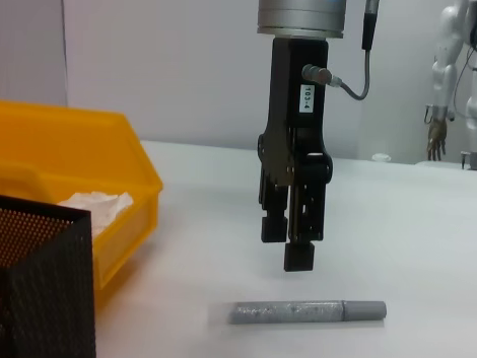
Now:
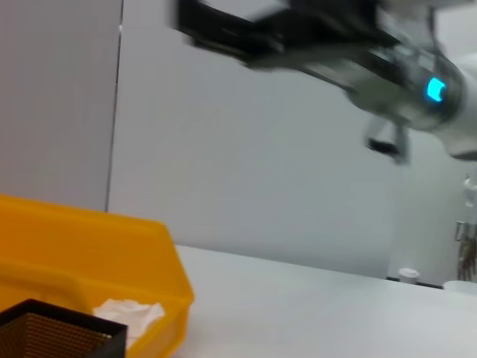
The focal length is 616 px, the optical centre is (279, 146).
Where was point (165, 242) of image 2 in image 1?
[127, 133]
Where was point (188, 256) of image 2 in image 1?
[153, 148]
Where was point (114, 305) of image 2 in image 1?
[81, 198]
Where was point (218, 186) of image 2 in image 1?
[181, 78]
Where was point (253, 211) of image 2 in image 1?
[219, 102]
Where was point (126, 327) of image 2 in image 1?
[89, 212]
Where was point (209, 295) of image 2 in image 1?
[181, 186]
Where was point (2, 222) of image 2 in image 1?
out of view
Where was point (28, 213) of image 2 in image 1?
out of view
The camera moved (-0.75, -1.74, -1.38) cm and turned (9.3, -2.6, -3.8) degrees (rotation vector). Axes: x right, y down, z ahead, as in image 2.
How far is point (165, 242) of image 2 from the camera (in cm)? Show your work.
Same point in image 1: (127, 133)
Lens distortion: small
Without the rotation = (127, 133) rotated by (-9.3, 2.6, 3.8) degrees = (153, 224)
Disparity in y = 224 - 242 = -18 px
Pixels from centre = 224 - 146 = 78 px
Depth = (focal length * move down - pixels from centre * move ahead) / disparity = (616 * (-1.74) - 78 * (-1.38)) / (-18) = (-1071.84 - (-107.64)) / (-18) = -964.2 / (-18) = 53.6 cm
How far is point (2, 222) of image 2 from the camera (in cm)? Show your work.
Same point in image 1: out of view, so can't triangulate
Depth by eye ≈ 55.6 cm
